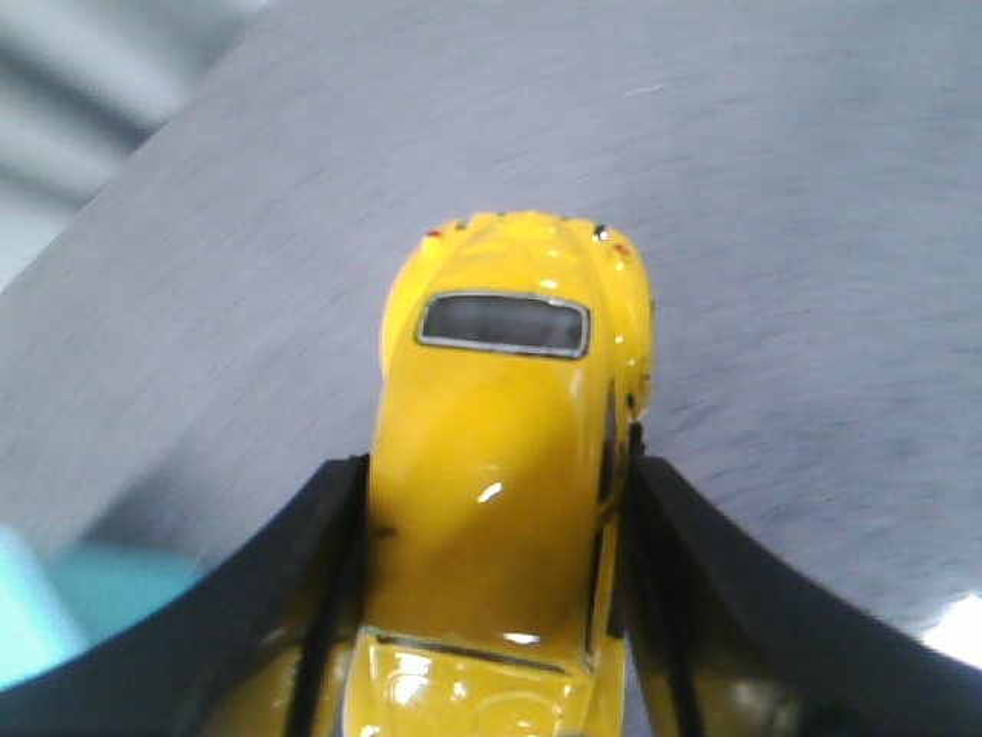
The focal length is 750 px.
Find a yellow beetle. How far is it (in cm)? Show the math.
Location: (516, 329)
Edge pixels: (371, 468), (620, 489)
Size in pixels = √((620 - 371)² + (489 - 468)²) = 250 px
Physical size ≈ 3.6 cm
Distance from the camera = focal length · physical size / size in pixels = 750 · 3.6 / 250 = 10.8 cm
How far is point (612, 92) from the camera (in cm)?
33.5
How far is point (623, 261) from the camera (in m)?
0.129
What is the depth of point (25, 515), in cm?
37.1
